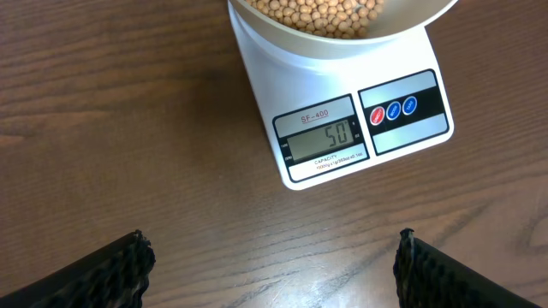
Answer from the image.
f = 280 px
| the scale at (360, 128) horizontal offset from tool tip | right: 6.8cm |
